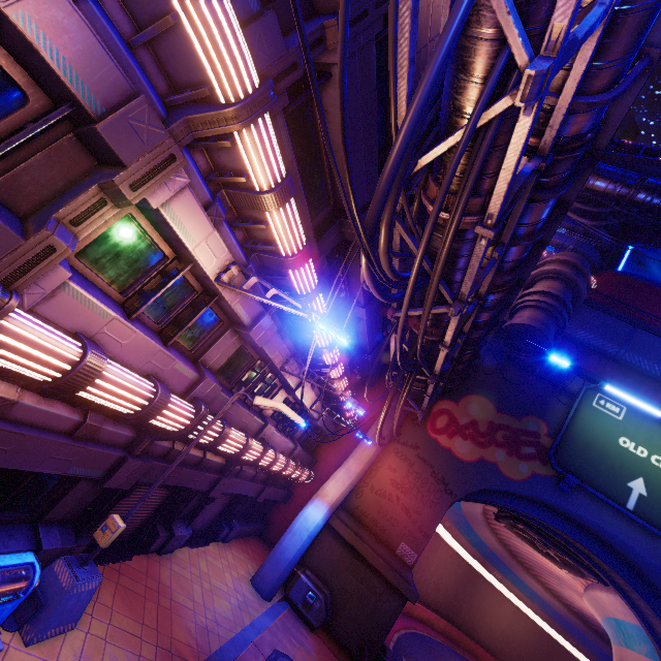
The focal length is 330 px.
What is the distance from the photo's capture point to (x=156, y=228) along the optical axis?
5.98m

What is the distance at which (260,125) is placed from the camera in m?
5.39

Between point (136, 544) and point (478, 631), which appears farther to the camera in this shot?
point (478, 631)

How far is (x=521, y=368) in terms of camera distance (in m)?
20.6

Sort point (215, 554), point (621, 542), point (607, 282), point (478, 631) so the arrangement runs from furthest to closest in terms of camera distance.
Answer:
1. point (478, 631)
2. point (607, 282)
3. point (621, 542)
4. point (215, 554)

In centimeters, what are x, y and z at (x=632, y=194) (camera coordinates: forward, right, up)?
(3262, 2982, 1341)

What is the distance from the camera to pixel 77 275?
17.3 feet

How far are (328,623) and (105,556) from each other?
11.8 meters

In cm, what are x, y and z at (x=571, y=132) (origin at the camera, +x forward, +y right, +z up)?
(655, 478, 392)

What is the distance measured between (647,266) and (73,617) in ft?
160

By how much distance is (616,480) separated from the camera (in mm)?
16594

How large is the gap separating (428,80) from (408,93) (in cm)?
158

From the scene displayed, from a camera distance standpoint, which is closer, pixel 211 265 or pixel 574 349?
pixel 211 265

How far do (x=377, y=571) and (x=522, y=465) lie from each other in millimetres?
9504

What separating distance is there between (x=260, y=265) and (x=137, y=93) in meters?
4.65

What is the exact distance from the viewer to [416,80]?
29.9ft

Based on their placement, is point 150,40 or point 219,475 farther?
point 219,475

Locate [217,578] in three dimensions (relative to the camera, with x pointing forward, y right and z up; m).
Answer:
(12.48, -4.27, -9.38)

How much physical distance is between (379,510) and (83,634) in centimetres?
1408

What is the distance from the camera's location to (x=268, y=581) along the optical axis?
14.0 m

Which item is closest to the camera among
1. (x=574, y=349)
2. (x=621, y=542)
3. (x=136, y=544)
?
(x=136, y=544)

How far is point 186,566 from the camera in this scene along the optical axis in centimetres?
1169

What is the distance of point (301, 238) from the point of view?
7750mm
